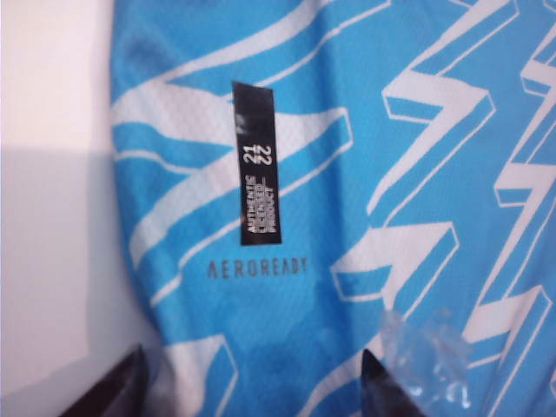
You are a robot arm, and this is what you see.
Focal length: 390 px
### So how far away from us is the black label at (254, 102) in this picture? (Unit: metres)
~0.122 metres

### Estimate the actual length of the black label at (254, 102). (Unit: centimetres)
~4.9 centimetres

